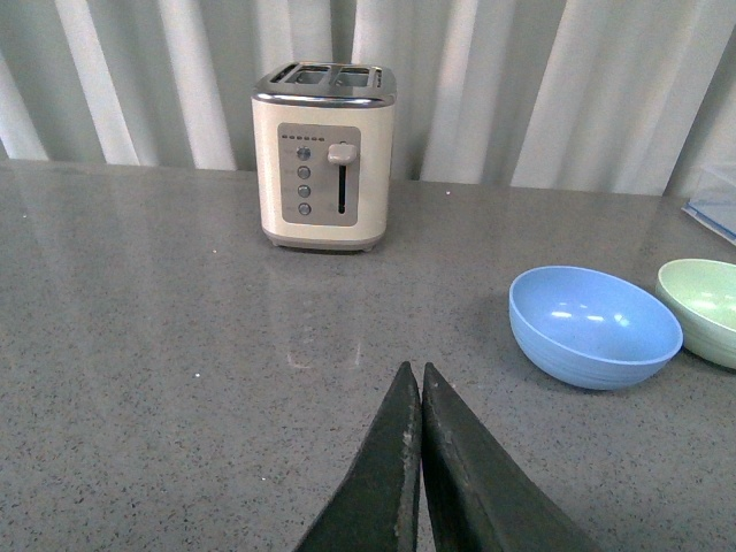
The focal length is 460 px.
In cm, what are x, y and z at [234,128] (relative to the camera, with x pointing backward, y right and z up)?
(-75.1, -21.9, 25.4)

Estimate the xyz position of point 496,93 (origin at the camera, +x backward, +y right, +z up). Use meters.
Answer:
(-0.689, 0.194, 0.285)

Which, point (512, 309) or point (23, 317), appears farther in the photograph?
point (23, 317)

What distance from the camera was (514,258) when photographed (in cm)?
55.6

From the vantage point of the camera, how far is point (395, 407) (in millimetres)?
82

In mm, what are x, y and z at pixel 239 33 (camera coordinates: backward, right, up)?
(-679, -191, 371)

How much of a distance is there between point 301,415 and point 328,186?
24.7cm

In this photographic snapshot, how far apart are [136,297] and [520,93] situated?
0.616 metres

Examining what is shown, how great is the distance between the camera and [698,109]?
0.694 m

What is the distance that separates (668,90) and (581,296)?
45.3 cm

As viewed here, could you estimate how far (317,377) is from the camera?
0.370m

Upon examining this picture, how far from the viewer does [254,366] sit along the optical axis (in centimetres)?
37.9

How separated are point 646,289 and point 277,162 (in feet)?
1.405

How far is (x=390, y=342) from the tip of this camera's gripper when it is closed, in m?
0.312

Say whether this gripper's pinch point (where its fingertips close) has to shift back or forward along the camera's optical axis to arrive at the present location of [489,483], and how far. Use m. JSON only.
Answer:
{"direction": "back", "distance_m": 0.036}

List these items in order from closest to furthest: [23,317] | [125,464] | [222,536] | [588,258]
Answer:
[222,536], [125,464], [23,317], [588,258]

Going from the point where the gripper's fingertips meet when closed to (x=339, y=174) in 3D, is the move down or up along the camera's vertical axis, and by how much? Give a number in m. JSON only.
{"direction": "up", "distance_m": 0.134}

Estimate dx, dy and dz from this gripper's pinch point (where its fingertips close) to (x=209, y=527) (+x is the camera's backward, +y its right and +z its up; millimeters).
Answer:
(-163, -101, -121)

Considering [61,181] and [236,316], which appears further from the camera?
[61,181]

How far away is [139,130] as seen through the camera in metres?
0.749

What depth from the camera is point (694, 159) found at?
0.750m

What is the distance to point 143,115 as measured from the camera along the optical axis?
745 mm

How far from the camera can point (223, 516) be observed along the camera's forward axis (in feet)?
0.887

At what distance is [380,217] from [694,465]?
0.357m

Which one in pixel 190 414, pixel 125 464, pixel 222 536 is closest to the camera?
pixel 222 536

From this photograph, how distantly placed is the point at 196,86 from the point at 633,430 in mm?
717

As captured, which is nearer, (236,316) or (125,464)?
(125,464)
